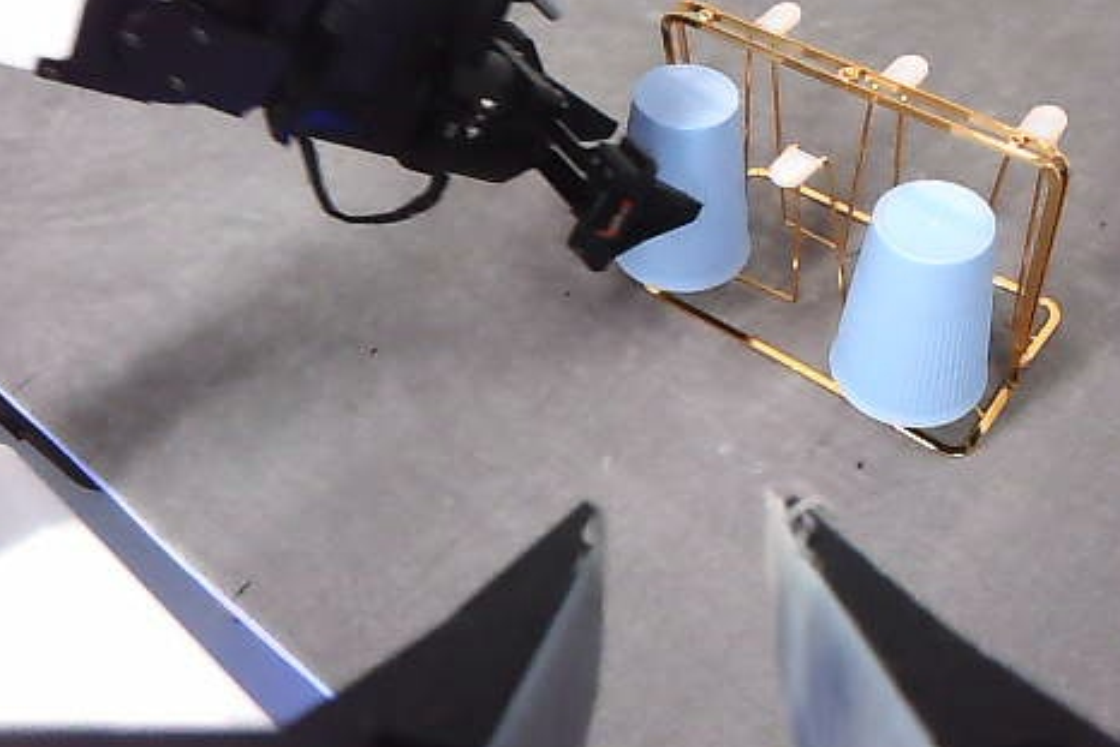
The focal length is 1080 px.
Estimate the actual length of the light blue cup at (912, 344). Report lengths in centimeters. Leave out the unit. 12.2
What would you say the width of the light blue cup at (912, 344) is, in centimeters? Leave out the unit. 6.8
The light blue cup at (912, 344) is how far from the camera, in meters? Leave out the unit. 0.505
